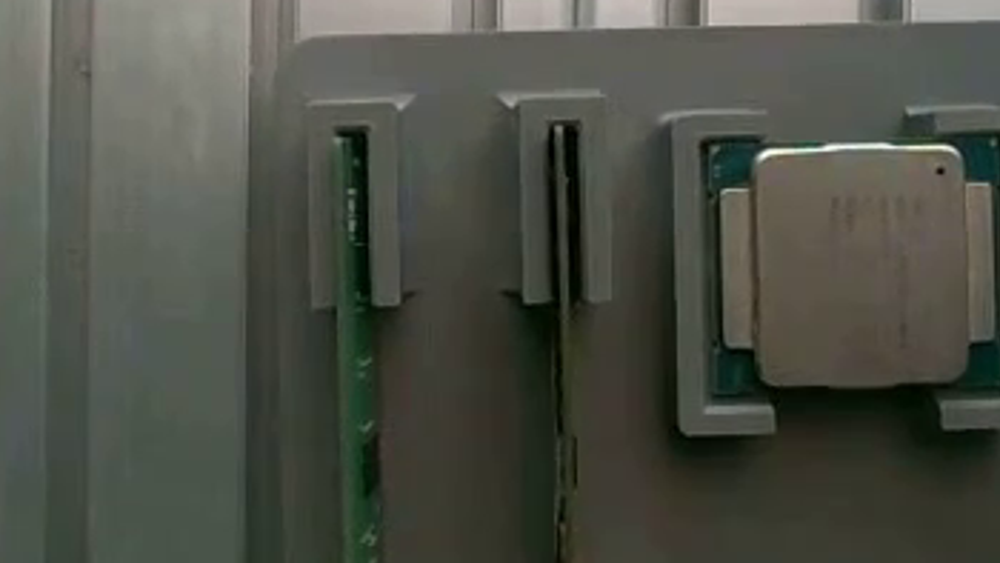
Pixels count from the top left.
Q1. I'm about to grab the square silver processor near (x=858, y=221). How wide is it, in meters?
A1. 0.038 m

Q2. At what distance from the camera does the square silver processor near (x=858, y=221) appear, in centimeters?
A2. 19.9 cm

